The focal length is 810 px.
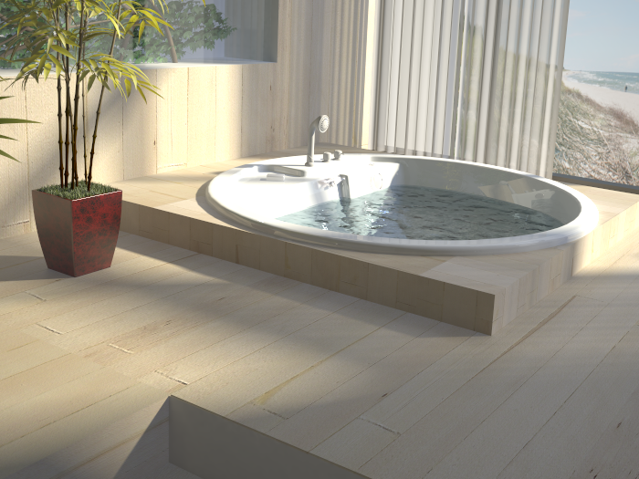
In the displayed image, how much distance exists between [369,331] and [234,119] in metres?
1.91

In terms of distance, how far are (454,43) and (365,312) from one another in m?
2.45

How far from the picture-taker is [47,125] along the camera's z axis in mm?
3125

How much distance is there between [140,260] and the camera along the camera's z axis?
9.41ft

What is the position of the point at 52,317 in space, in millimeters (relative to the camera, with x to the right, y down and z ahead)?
(-749, 217, 2365)

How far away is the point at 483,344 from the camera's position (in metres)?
2.26

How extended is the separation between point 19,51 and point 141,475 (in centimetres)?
179

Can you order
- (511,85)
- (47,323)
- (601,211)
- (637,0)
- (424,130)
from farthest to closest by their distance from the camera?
(637,0)
(424,130)
(511,85)
(601,211)
(47,323)

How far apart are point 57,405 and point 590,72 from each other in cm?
1289

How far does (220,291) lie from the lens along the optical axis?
8.54ft

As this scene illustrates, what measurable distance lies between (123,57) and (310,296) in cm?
148

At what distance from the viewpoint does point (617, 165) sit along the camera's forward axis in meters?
13.6

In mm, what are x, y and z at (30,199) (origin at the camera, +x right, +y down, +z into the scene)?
(-1090, -156, 3143)

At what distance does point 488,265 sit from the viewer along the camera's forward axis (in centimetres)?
254

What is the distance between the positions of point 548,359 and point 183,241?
142 cm

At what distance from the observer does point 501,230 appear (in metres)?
3.32

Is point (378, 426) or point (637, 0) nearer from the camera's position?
point (378, 426)

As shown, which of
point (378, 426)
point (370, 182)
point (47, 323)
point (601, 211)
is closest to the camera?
point (378, 426)

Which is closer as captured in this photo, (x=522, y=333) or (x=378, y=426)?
(x=378, y=426)

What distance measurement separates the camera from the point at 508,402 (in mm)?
1941

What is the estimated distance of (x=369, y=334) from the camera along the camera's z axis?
7.57 feet

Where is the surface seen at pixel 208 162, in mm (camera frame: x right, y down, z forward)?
(-525, -366, 3871)
